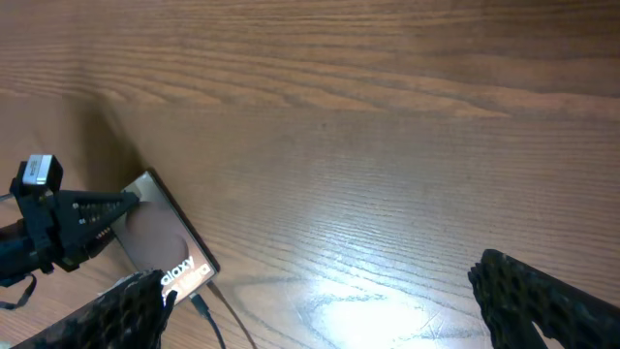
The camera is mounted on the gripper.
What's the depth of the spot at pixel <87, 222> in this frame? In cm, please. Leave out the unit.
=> 34.7
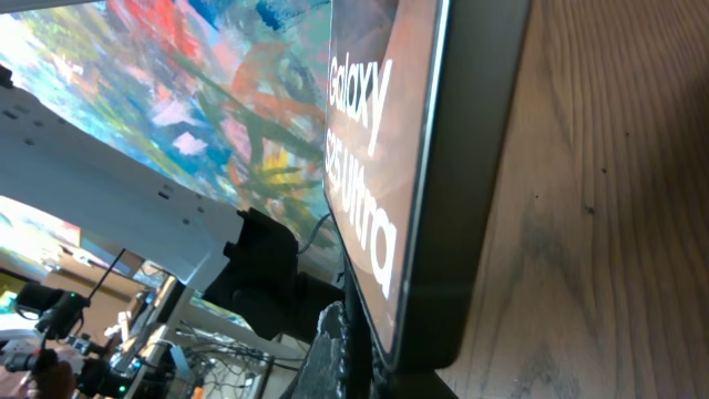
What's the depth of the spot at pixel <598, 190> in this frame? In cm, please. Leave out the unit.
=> 24.8
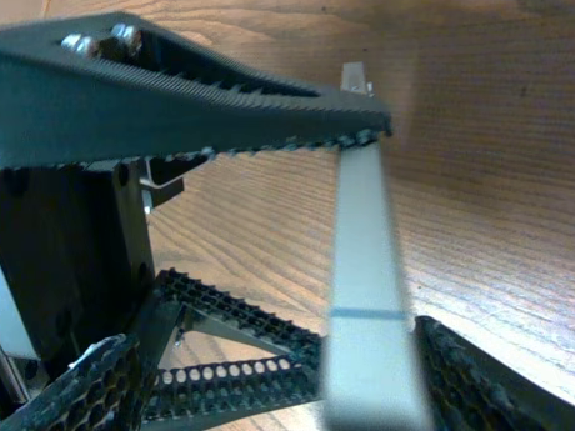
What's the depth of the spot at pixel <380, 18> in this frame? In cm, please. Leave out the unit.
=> 24.9
